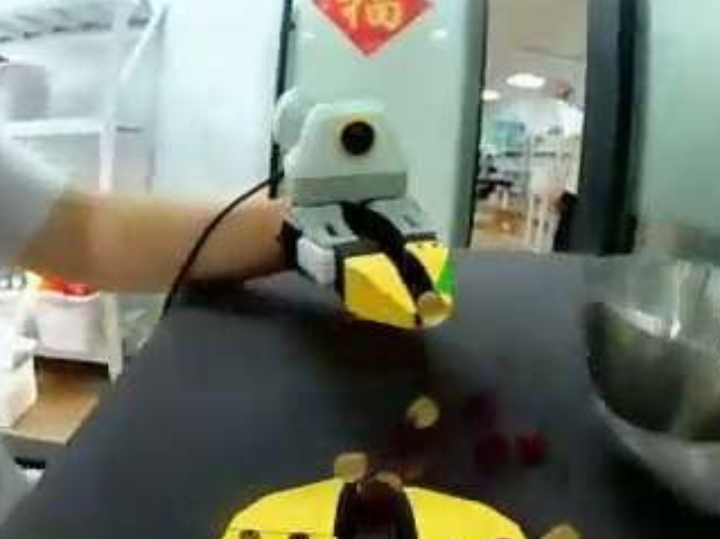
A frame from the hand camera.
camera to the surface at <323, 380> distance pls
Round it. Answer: Approx. 28 centimeters
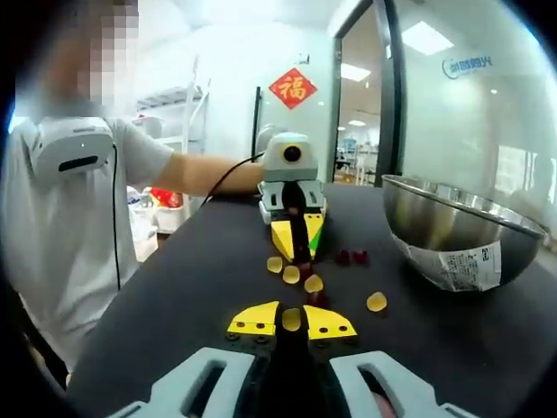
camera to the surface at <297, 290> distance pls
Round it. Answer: Approx. 14 centimeters
